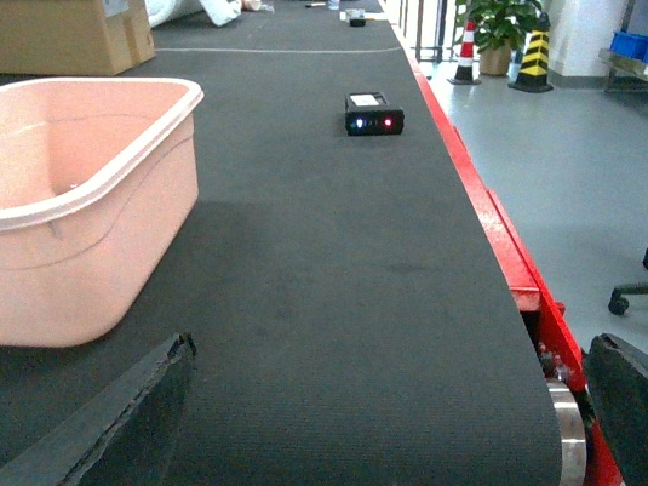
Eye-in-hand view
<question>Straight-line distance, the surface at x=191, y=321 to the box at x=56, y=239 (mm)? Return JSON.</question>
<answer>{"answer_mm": 137}</answer>
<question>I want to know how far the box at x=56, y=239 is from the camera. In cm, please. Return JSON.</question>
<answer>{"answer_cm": 33.2}</answer>
